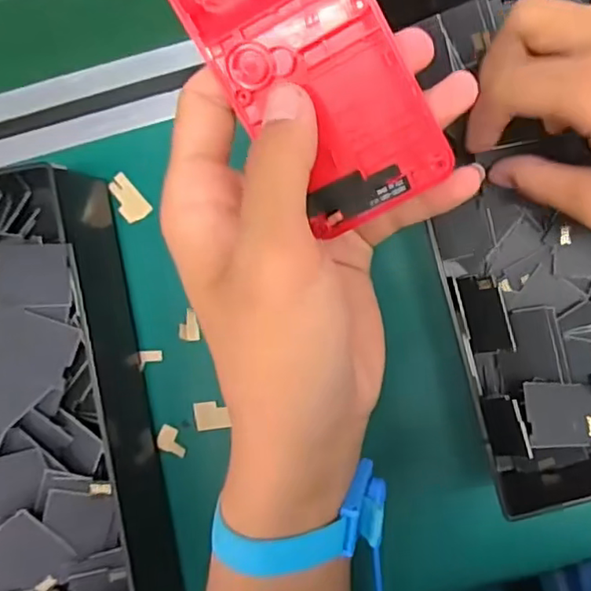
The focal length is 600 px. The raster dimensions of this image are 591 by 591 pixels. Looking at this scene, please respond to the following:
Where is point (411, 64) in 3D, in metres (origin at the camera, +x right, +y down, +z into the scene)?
(0.042, -0.082, 0.206)

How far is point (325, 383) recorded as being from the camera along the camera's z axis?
20.2 cm

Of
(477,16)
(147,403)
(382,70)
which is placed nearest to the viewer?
(382,70)

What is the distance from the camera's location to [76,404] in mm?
333

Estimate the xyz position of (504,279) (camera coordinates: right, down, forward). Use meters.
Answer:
(0.110, -0.009, 0.298)

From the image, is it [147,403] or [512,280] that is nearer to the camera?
[512,280]

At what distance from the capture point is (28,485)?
0.326 meters

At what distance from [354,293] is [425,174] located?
0.186 ft

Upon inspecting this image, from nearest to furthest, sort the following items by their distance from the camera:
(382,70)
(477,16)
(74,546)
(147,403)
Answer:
(382,70)
(477,16)
(74,546)
(147,403)

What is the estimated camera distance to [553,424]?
279 mm

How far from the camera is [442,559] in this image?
0.340 meters

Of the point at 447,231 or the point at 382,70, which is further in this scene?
the point at 447,231

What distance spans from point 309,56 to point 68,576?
0.906 feet

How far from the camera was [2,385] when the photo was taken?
0.324 m

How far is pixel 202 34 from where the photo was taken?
215 mm

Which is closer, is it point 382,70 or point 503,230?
point 382,70

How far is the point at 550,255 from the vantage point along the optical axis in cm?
29.0

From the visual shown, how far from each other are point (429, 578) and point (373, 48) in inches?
11.20

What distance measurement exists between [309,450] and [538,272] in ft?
0.509

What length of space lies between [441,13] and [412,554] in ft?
0.963

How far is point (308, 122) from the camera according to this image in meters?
0.201

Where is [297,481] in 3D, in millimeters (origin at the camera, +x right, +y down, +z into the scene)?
(4, 65, 221)

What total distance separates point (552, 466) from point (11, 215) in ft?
1.019
